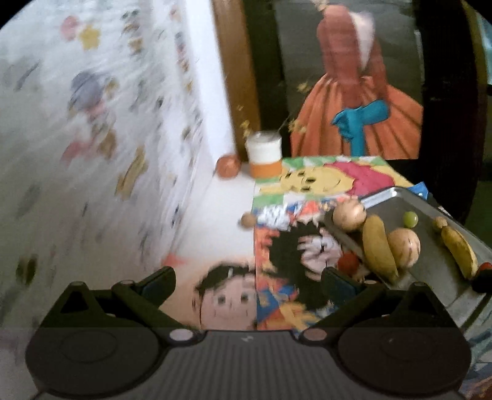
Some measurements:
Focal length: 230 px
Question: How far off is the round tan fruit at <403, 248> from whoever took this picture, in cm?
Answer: 23

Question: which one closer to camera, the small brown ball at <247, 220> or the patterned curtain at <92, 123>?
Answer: patterned curtain

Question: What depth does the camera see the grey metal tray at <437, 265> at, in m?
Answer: 0.23

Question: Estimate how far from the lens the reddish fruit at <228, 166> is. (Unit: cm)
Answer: 56

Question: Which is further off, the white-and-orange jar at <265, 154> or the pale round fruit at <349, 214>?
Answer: white-and-orange jar

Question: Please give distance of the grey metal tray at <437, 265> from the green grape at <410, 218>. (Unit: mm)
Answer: 92

